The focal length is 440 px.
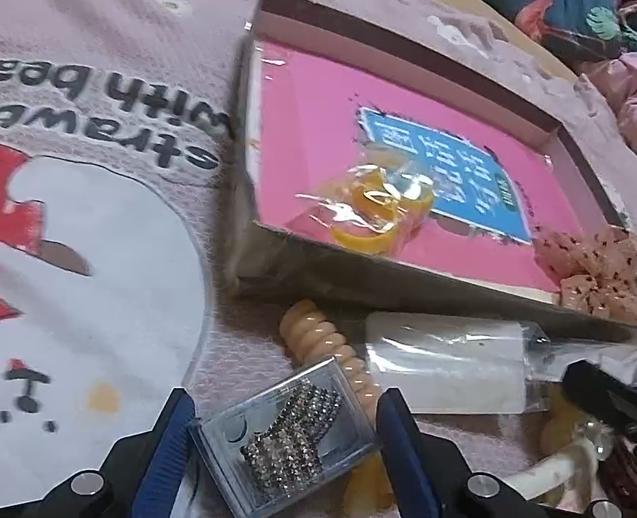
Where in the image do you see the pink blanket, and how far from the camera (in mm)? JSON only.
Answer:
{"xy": [35, 20], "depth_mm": 200}

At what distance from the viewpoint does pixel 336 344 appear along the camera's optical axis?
0.149 m

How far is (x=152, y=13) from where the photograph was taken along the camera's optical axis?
0.809 feet

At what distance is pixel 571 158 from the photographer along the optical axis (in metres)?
0.360

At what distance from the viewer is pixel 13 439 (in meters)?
0.092

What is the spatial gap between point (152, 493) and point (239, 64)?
9.39 inches

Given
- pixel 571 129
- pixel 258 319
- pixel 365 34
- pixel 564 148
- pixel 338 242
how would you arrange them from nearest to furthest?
pixel 258 319, pixel 338 242, pixel 365 34, pixel 564 148, pixel 571 129

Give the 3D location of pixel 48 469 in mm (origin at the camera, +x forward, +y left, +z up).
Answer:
(93, 73, -56)

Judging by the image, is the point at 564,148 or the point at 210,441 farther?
the point at 564,148

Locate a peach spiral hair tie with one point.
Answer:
[318, 341]

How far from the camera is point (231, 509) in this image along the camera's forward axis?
0.101m

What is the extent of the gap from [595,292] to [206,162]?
0.822 feet

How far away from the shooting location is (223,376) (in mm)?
137

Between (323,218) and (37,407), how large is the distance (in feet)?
0.449

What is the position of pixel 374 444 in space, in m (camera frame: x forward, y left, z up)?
(0.112, -0.016, -0.050)

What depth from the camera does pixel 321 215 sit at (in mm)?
195

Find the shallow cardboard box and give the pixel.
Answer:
(399,260)

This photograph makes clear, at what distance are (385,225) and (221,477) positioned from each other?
132mm

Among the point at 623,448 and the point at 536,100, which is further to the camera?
the point at 536,100

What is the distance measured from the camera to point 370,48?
31.0 centimetres
